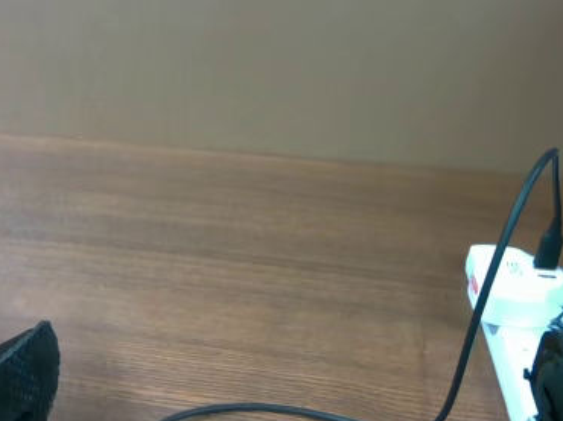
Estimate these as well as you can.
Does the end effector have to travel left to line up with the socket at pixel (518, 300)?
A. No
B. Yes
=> A
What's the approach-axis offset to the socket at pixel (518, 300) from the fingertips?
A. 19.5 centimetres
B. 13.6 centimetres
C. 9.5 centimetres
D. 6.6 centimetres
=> A
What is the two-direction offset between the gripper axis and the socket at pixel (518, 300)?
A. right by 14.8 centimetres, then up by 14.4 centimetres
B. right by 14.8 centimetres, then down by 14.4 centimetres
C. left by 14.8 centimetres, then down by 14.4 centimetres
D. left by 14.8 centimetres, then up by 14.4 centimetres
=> B
